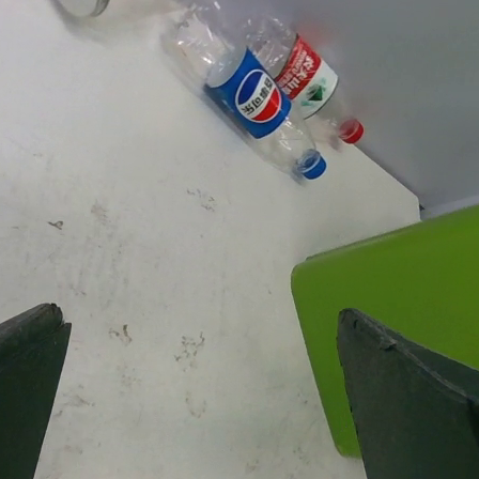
From the fingertips, how far forward (along the gripper axis) is the blue Pepsi label at (249,93)? I need it in millimetres.
337mm
From the fingertips, how far forward (along the gripper axis) is the Pepsi bottle at (215,59)? I need it in millimetres.
356mm
left or right for the blue Pepsi label at (249,93)
right
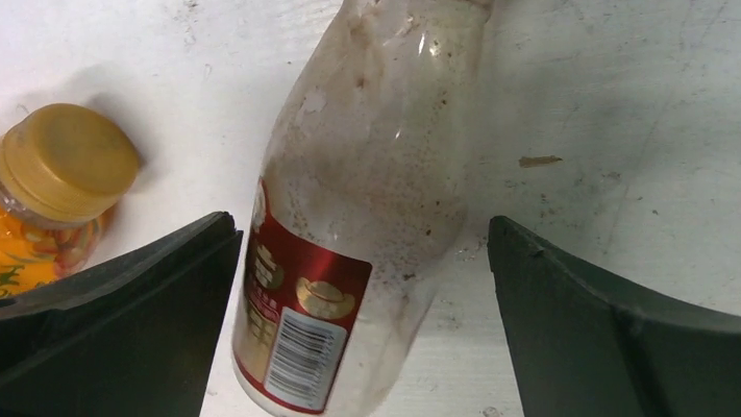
left or right for the orange bottle at (32,185)
left
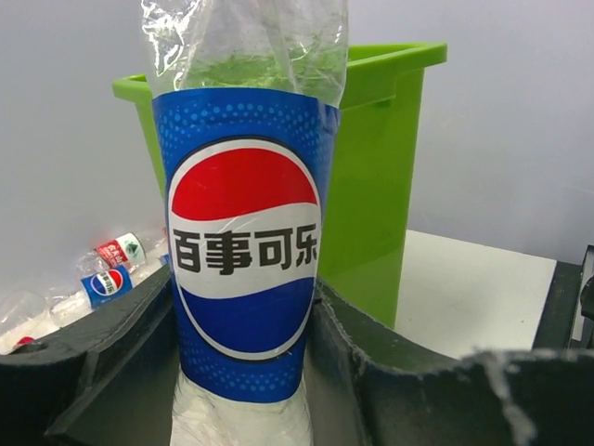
left or right for the bin at (361,255)
right
